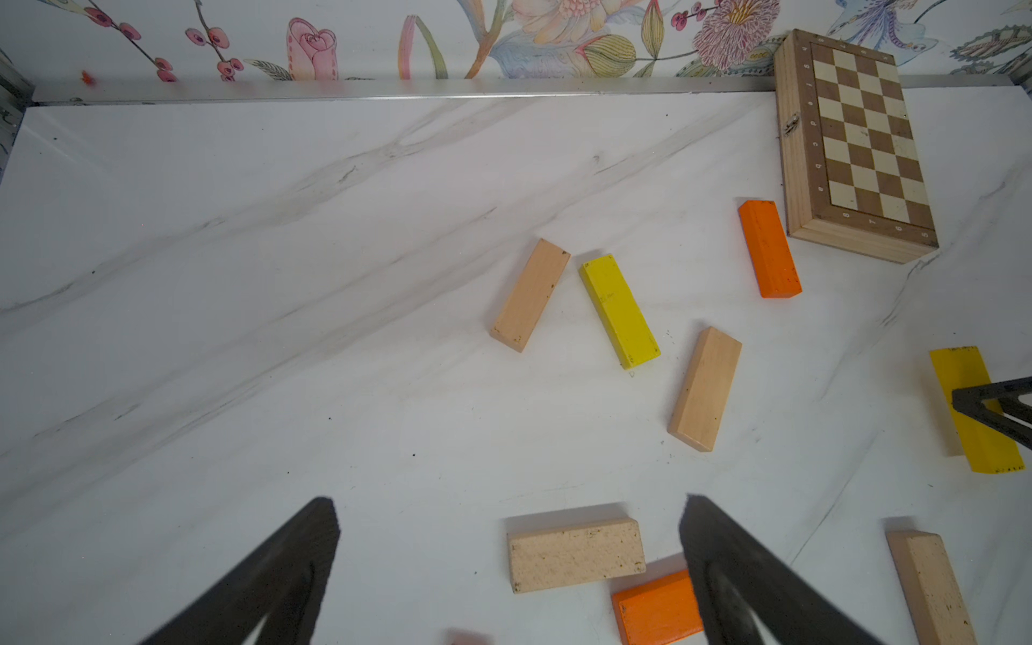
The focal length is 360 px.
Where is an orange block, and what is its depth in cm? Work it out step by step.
Position in the image: (761, 222)
Opposite edges: (753, 200), (783, 297)
Apparent size = sqrt((783 - 753)^2 + (297 - 200)^2) = 102 px
Actual size: about 9.1 cm
Distance = focal length * actual size / apparent size = 360 * 9.1 / 102 = 32.1 cm
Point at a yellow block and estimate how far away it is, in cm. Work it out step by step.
Position in the image: (621, 316)
Opposite edges: (596, 260), (643, 362)
Apparent size = sqrt((643 - 596)^2 + (362 - 260)^2) = 112 px
Actual size: about 8.7 cm
Distance = focal length * actual size / apparent size = 360 * 8.7 / 112 = 28.0 cm
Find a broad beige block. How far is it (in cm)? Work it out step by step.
Position in the image: (593, 552)
Opposite edges: (510, 564), (642, 546)
Apparent size = sqrt((642 - 510)^2 + (564 - 546)^2) = 133 px
Actual size: about 8.8 cm
Distance = focal length * actual size / apparent size = 360 * 8.8 / 133 = 23.8 cm
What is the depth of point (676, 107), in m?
0.391
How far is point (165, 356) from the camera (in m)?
0.260
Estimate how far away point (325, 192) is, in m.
0.314
